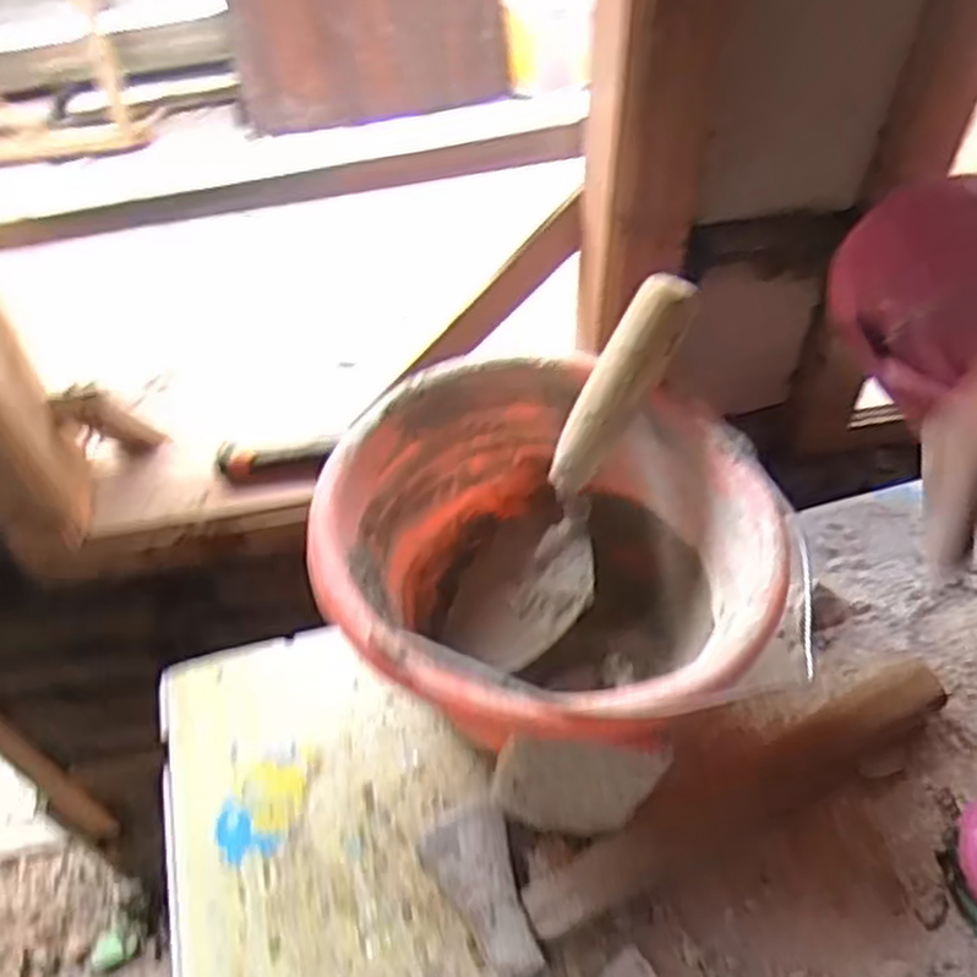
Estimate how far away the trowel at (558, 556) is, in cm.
50.8
